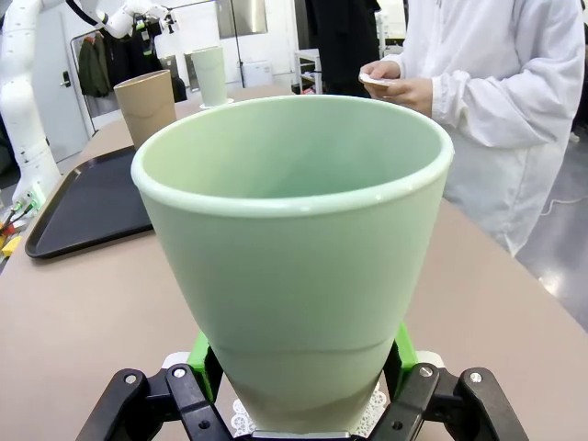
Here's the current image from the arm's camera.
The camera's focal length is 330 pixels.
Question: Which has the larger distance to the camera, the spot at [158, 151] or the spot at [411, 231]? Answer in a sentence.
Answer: The spot at [158, 151] is farther.

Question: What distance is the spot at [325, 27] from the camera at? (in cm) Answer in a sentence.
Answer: The depth is 197.9 centimeters.

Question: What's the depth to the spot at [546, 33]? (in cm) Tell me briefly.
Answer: Close to 36.0 centimeters.

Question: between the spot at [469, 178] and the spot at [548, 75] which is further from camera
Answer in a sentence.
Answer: The spot at [469, 178] is the farther one.

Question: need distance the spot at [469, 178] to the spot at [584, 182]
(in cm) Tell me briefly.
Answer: Around 261.7 centimeters, point to point.

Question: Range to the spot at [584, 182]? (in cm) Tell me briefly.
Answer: Depth: 206.8 centimeters.

